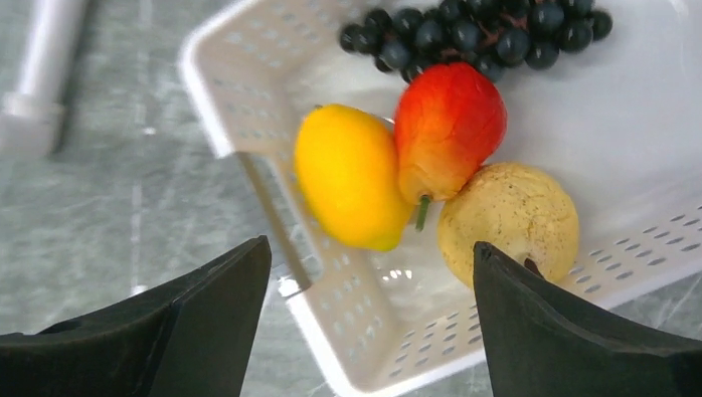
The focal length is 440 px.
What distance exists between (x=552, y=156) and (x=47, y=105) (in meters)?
0.366

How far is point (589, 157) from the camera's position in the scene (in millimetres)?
248

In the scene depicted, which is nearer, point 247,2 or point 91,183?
point 247,2

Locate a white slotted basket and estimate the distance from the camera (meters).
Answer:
(214, 89), 0.236 meters

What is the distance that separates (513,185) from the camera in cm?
20.2

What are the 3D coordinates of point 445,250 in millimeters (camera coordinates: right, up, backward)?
(49, -27, -223)

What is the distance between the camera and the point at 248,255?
5.12 inches

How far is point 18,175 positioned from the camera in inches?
15.19

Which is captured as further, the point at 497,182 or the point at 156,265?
the point at 156,265

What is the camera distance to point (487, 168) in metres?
0.216

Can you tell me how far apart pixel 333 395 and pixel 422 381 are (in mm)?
127

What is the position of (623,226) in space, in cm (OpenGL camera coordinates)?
(15.9, -1.7, -24.3)

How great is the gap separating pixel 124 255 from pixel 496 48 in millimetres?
314

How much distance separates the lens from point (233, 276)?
0.391 feet

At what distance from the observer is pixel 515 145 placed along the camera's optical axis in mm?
260

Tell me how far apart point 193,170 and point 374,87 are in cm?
15.0

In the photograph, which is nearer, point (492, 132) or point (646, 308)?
point (492, 132)

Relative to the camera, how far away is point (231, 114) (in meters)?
0.239
